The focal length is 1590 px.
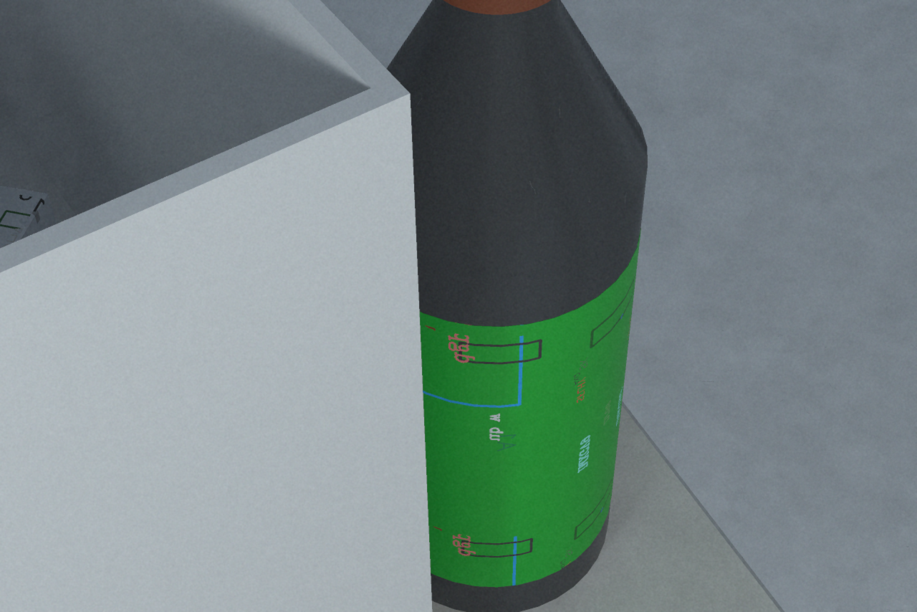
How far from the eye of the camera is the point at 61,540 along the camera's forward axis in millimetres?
292

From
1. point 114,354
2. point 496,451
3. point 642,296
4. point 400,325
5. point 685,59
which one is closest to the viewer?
point 114,354

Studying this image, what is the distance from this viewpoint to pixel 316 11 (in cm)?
28.2

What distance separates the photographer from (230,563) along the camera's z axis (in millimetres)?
329

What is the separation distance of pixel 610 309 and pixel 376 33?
1.524 metres

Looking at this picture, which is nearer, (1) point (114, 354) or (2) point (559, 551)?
(1) point (114, 354)

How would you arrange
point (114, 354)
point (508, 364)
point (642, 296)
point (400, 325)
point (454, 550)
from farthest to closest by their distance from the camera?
1. point (642, 296)
2. point (454, 550)
3. point (508, 364)
4. point (400, 325)
5. point (114, 354)

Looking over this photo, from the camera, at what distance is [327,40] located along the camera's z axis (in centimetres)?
27.6

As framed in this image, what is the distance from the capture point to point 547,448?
1.298 feet

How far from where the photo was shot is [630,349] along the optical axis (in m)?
1.537

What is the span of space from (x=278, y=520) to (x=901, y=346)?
129.4cm

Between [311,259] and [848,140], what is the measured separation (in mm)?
1526

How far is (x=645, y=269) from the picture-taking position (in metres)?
1.605

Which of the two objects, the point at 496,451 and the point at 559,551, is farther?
the point at 559,551

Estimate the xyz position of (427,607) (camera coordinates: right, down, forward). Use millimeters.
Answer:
(-8, 74, 392)

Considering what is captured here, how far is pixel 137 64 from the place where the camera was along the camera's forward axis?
394 mm

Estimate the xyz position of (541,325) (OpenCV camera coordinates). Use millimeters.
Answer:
(19, 4, 359)

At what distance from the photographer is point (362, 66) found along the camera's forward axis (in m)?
0.272

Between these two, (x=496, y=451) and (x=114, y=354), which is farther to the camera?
(x=496, y=451)

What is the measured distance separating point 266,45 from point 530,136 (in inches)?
2.37

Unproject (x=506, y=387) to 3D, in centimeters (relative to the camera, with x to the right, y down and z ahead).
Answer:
(1.1, 1.9, 37.3)

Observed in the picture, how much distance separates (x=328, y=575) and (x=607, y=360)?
86 millimetres

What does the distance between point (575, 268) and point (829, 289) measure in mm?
1283
